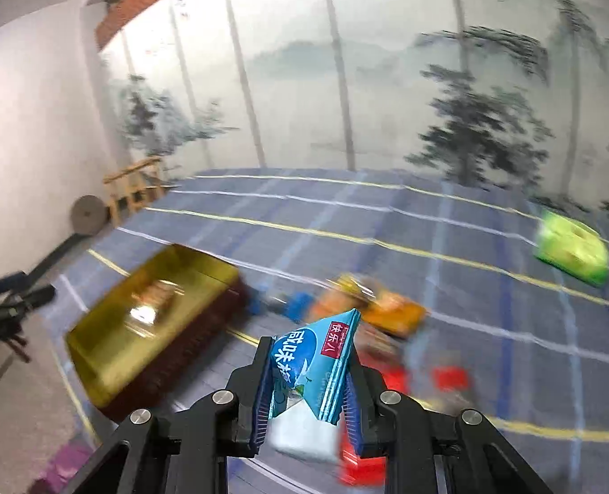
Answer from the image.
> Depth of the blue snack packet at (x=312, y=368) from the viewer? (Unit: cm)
It's roughly 8.8 cm from the lens.
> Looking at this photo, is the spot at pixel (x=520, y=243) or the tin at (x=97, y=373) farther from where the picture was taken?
I think the spot at pixel (x=520, y=243).
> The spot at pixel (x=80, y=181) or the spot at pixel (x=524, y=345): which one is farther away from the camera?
The spot at pixel (x=80, y=181) lies farther out.
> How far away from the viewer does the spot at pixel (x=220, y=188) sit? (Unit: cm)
I'd say 73.0 cm.
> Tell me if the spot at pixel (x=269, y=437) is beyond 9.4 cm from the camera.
yes
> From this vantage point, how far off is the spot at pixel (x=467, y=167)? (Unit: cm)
93.0 cm, roughly.
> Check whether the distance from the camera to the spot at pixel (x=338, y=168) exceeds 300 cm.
no
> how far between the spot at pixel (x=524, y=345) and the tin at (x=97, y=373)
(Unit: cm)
About 53.8 cm.
